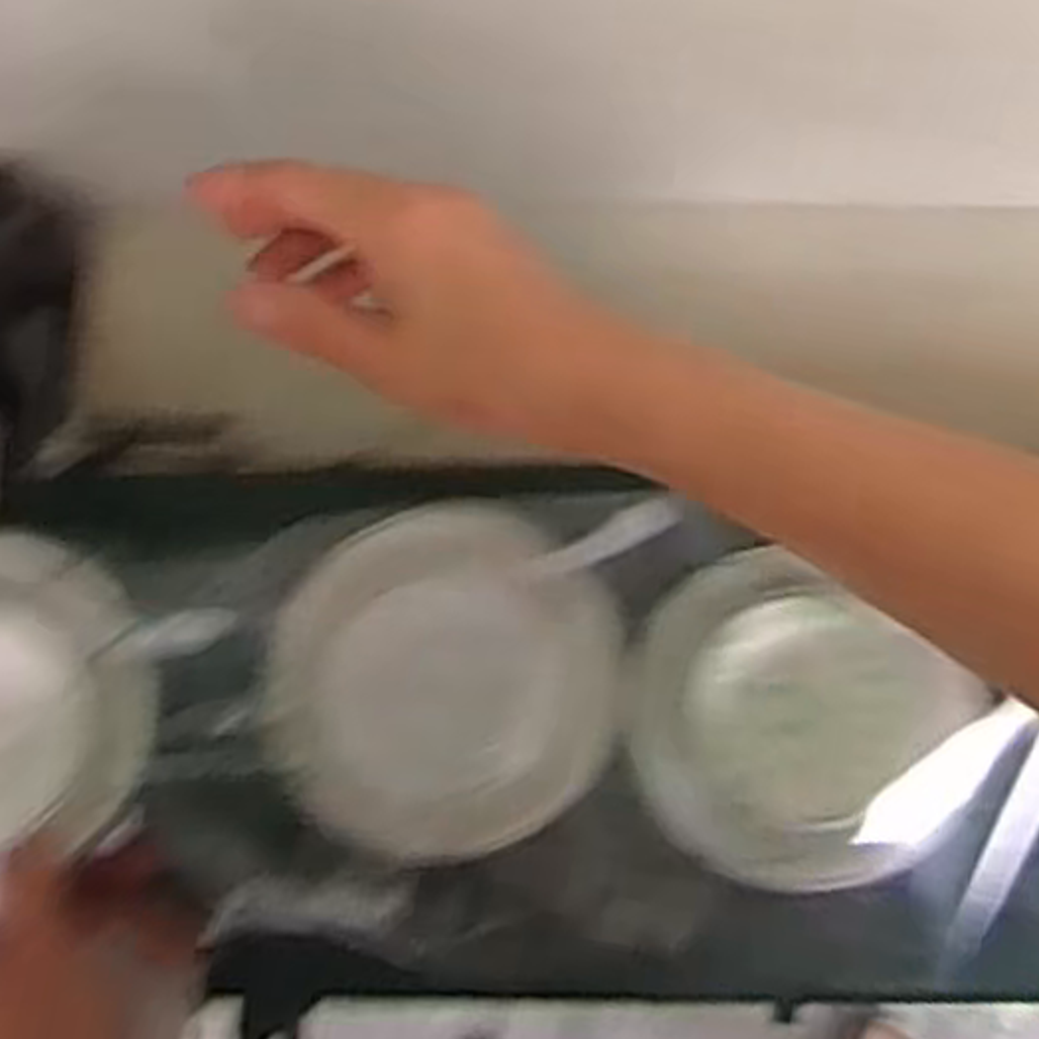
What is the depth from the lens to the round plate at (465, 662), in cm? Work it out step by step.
Edges: (262, 684), (620, 684)
Real size parallel to the image plane ≈ 12.1 cm
Size in pixels = 620 - 262 = 358 px
Focal length ≈ 1470 px
Depth = focal length × real size / size in pixels = 1470 × 12.1 / 358 = 49.7 cm
